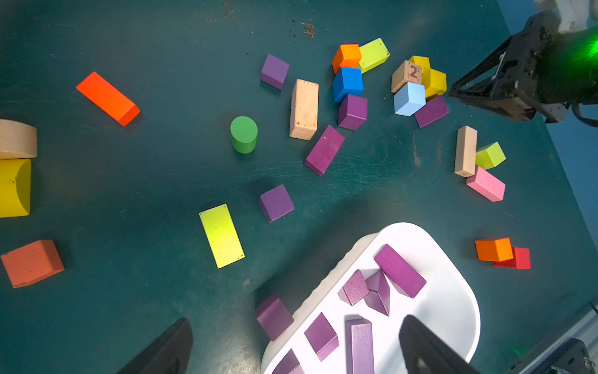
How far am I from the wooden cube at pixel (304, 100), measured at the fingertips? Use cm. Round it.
23 cm
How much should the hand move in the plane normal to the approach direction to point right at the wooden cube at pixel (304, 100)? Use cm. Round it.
Right 1 cm, up 8 cm
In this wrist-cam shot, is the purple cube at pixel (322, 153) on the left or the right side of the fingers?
Right
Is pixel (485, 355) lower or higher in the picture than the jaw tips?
Lower
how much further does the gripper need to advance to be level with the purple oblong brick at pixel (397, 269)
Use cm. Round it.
14 cm
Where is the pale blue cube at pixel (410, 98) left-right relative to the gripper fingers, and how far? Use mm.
Right 163 mm
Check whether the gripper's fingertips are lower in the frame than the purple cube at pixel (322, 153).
Yes
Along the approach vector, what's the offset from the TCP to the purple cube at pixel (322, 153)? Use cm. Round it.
20 cm
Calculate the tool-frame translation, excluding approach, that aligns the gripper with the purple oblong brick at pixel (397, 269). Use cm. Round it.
Right 13 cm, down 11 cm
